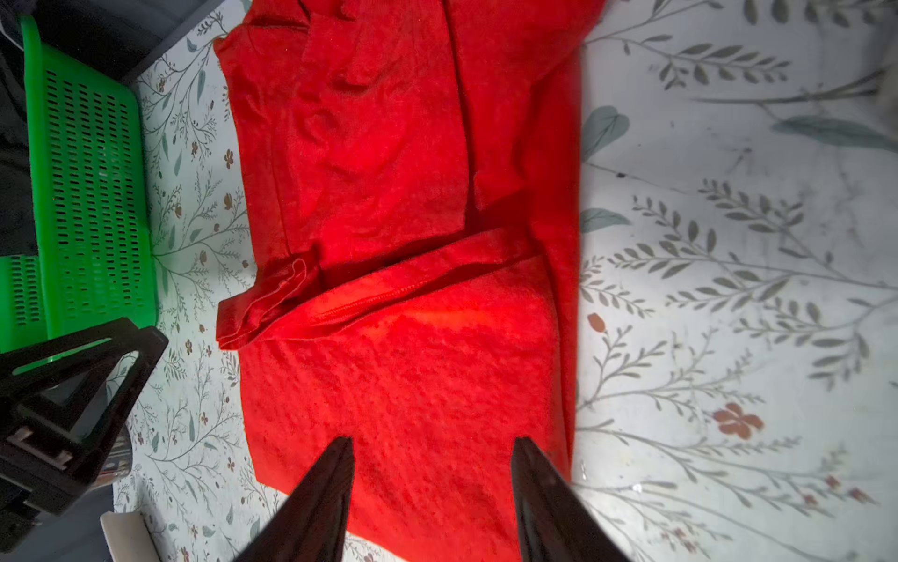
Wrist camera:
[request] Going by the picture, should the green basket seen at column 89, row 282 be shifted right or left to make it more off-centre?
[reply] left
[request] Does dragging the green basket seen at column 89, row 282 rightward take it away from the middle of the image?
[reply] no
